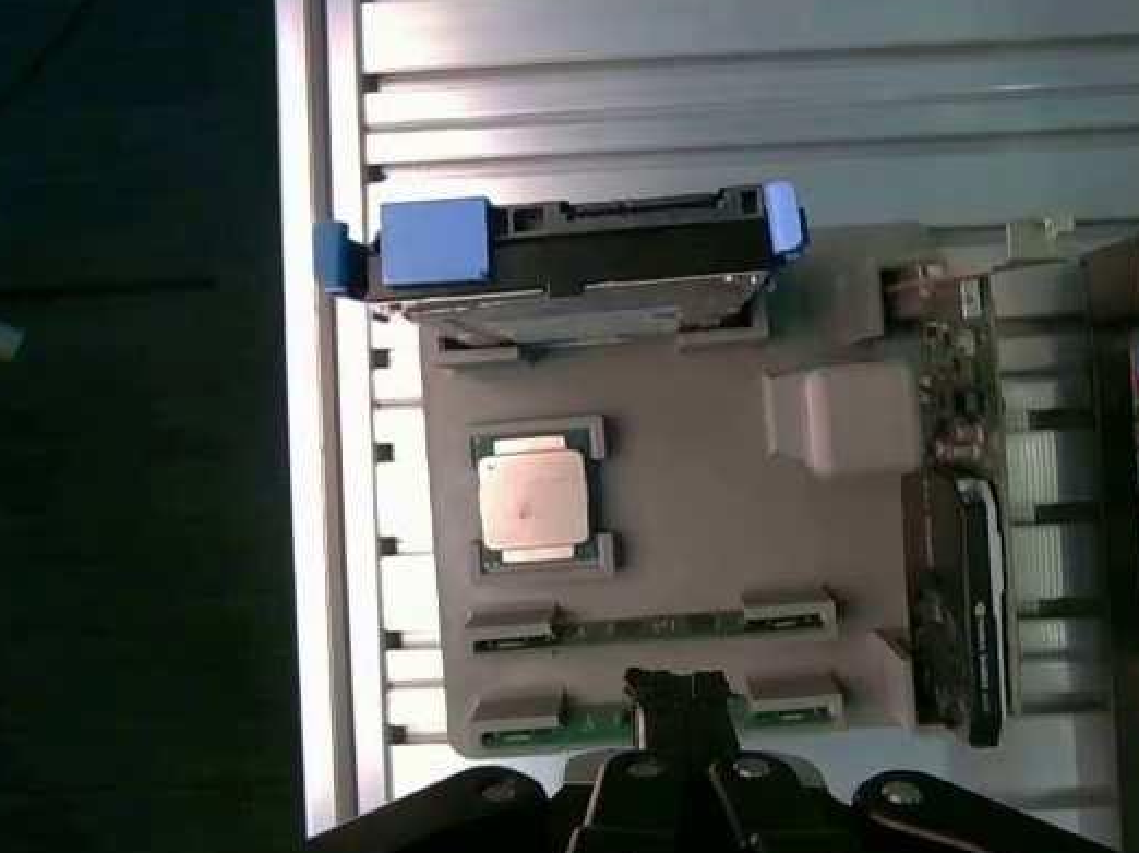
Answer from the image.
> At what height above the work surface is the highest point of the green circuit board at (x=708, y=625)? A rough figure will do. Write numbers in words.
three centimetres
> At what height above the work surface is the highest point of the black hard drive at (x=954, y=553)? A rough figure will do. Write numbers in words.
eight centimetres
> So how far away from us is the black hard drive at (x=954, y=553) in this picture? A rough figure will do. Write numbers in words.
twenty-nine centimetres
